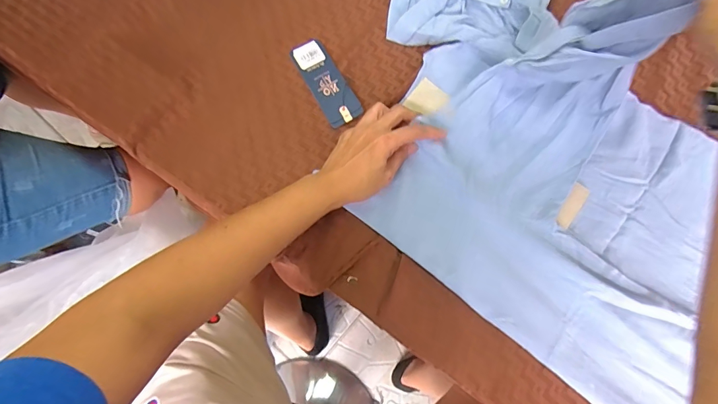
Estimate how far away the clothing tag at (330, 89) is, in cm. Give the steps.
Edges: (303, 43), (350, 121)
Real size ≈ 11.9 cm
Size in pixels = sqrt((350 - 303)^2 + (121 - 43)^2) = 91 px
Focal length ≈ 390 px
Depth = focal length * real size / size in pixels = 390 * 11.9 / 91 = 51.0 cm
